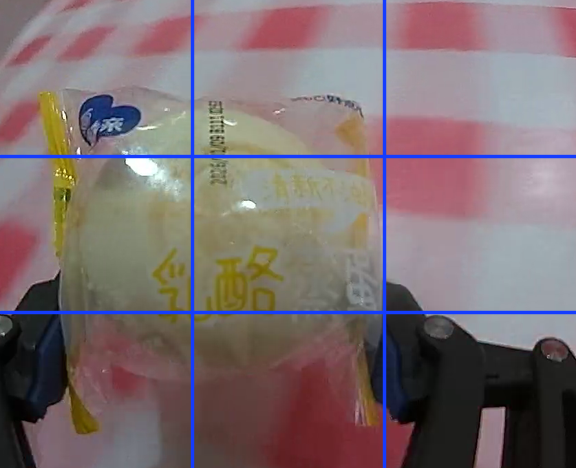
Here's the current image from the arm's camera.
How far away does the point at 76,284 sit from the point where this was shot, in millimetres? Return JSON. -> {"answer_mm": 82}
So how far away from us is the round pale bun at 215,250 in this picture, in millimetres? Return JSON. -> {"answer_mm": 81}
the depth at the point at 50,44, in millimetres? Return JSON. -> {"answer_mm": 385}
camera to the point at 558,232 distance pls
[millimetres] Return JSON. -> {"answer_mm": 149}
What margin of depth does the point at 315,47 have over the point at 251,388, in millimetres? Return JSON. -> {"answer_mm": 97}
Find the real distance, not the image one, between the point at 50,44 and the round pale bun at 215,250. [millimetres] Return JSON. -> {"answer_mm": 445}
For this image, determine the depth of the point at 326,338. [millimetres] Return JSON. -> {"answer_mm": 88}
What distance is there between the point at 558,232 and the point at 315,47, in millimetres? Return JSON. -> {"answer_mm": 183}
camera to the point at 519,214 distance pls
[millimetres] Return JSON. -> {"answer_mm": 159}
